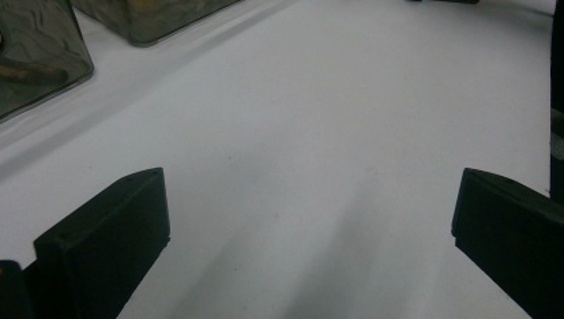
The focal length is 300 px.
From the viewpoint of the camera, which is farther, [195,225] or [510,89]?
[510,89]

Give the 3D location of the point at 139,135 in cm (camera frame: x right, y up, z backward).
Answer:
(-7.4, 1.2, -15.3)

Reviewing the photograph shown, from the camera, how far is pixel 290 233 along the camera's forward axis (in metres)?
0.136

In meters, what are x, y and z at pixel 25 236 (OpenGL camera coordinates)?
(-0.101, -0.030, -0.115)

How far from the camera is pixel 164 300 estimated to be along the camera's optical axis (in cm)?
11.1

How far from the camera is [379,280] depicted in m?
0.130

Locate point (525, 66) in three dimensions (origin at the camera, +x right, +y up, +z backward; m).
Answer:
(0.232, 0.089, -0.279)

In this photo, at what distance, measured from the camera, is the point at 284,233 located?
13.5 centimetres

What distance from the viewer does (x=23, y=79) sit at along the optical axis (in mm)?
140

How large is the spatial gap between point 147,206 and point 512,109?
0.892 feet

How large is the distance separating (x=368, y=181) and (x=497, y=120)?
13.4 cm

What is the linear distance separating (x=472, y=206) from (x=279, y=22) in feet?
0.717

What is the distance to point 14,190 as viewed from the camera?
125mm

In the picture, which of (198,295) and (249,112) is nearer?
(198,295)

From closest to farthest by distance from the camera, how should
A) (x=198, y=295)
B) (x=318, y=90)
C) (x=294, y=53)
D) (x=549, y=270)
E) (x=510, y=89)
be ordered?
(x=549, y=270) < (x=198, y=295) < (x=318, y=90) < (x=294, y=53) < (x=510, y=89)

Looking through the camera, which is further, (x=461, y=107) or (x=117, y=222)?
(x=461, y=107)

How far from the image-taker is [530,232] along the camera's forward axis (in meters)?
0.064

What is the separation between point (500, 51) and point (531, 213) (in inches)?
11.94

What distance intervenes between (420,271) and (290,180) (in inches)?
2.92

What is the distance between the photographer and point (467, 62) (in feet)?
0.867

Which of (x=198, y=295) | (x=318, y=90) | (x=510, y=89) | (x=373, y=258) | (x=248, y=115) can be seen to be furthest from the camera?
(x=510, y=89)

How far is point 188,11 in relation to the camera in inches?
8.13

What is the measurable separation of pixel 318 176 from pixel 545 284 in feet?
0.340
